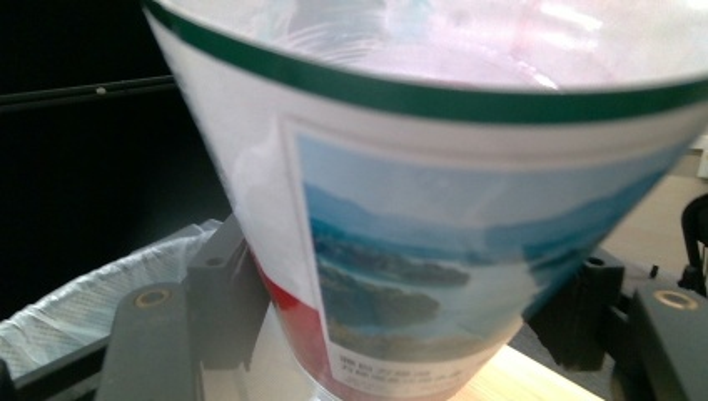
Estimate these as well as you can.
* **closest between the point at (54, 248) and the point at (244, 261):** the point at (244, 261)
* **nearest pick (the point at (657, 248), the point at (114, 182)):** the point at (114, 182)
* **sensor-to-point at (37, 187) distance:** 101 cm
* **camera depth of the point at (142, 172):** 115 cm
* **the point at (82, 55) depth (from camera):** 101 cm
* **d(the point at (142, 172), the point at (37, 187)):** 26 cm
